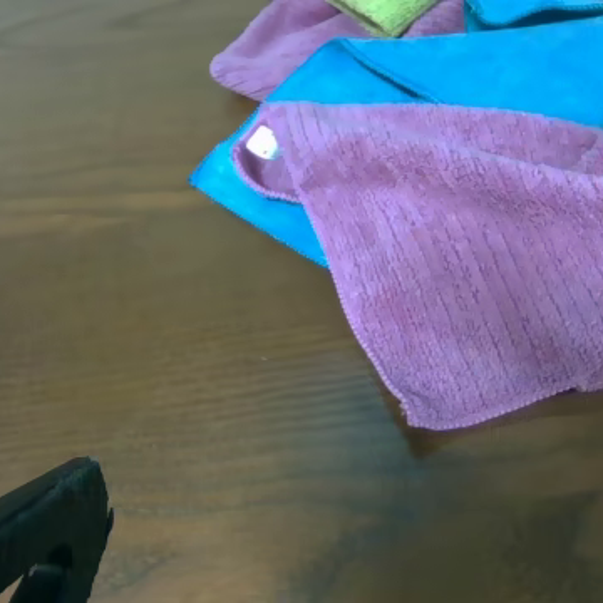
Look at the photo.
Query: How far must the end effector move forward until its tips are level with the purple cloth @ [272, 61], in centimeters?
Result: 32.3
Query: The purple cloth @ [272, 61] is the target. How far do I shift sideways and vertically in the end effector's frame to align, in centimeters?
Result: left: 6.2 / up: 6.6
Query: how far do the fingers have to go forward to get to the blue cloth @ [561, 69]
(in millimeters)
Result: 249
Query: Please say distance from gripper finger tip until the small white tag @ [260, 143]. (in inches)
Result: 9.8
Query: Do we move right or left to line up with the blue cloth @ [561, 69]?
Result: right
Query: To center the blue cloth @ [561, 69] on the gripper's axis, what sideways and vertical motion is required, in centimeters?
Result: right: 10.7 / up: 6.3
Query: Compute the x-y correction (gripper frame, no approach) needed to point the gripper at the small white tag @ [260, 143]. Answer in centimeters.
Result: left: 5.9 / up: 2.4
